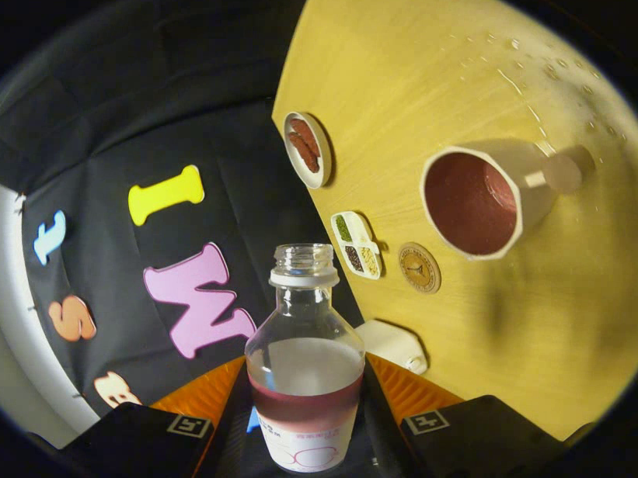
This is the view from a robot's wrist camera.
From the lens, the round brown coaster at pixel (420, 268) is about 38.7 cm away.
From the lens, the spot at (175, 347) is about 62.6 cm away.
Measured from the camera, the spot at (324, 126) is 49.7 cm away.
The z-distance from the camera to the spot at (236, 389) is 9.7 cm.
Looking through the camera, the spot at (330, 226) is about 69.1 cm away.
When the spot at (367, 185) and the spot at (156, 196) are compared by distance to the camera, the closer is the spot at (367, 185).
The photo places the spot at (266, 341) at a depth of 10.7 cm.
